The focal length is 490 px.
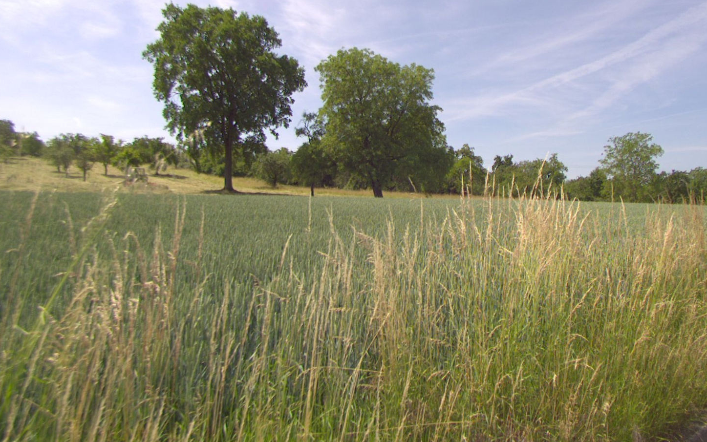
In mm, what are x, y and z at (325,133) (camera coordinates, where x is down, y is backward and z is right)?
(-8380, -48280, -2695)

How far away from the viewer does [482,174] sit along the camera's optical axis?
7331 cm

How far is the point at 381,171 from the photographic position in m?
47.5

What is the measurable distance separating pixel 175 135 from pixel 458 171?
41.0m

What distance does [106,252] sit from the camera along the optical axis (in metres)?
4.77

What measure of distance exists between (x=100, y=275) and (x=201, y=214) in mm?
6105

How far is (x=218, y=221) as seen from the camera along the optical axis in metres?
8.65

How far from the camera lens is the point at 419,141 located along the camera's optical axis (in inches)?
2008

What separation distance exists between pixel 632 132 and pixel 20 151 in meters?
81.7

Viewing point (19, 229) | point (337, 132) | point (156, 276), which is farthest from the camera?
point (337, 132)

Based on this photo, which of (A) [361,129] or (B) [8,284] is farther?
(A) [361,129]

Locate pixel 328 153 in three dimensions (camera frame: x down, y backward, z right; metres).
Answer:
(-6.59, -49.30, -2.52)

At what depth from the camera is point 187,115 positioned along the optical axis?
49.4 m

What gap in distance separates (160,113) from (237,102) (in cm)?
867

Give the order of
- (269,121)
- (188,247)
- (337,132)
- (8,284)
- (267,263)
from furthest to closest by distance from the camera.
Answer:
(269,121) > (337,132) > (188,247) > (267,263) > (8,284)

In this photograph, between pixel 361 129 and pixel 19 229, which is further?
pixel 361 129

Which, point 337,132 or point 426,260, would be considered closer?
point 426,260

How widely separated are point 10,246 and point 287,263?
9.49ft

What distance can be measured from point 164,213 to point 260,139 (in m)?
43.5

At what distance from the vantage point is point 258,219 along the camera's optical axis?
908cm

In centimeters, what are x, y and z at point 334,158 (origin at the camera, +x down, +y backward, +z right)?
(-611, -4918, -189)

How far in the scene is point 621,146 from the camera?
7325cm

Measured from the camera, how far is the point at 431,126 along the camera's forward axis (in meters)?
51.6
